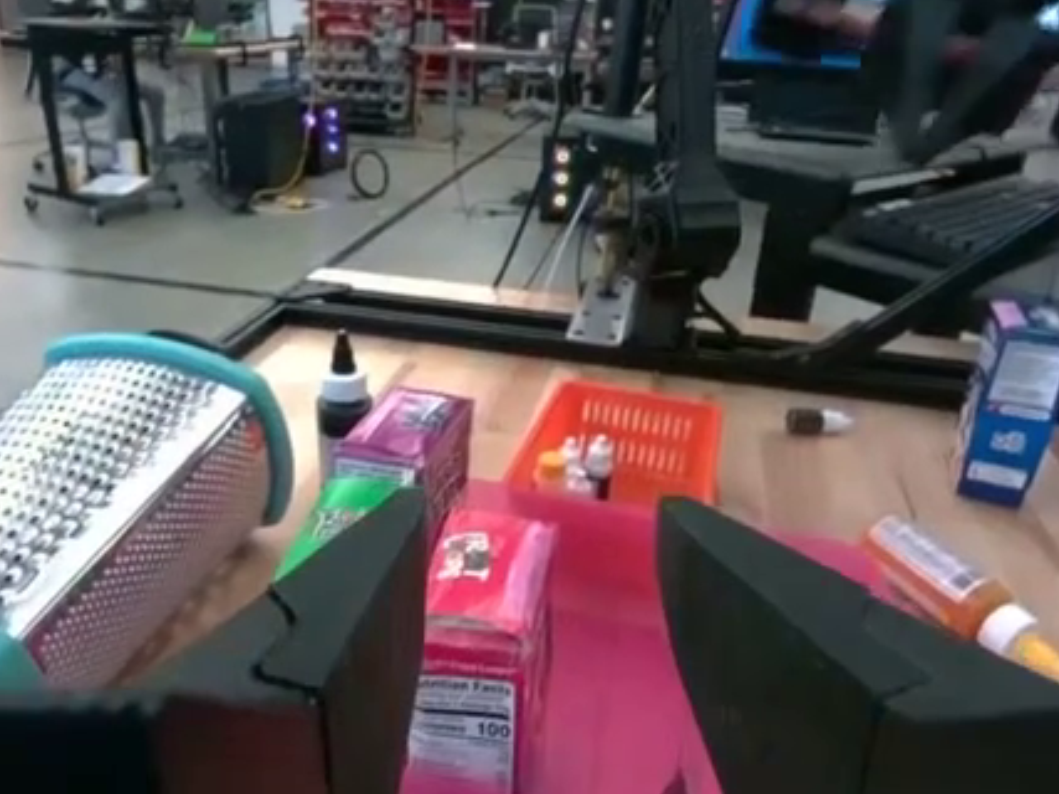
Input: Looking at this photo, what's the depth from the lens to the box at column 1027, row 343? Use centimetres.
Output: 50 centimetres
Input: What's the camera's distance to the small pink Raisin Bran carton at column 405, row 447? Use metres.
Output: 0.34 metres
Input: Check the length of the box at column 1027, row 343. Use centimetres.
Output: 13 centimetres
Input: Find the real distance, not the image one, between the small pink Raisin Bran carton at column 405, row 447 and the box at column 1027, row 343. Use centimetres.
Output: 42 centimetres
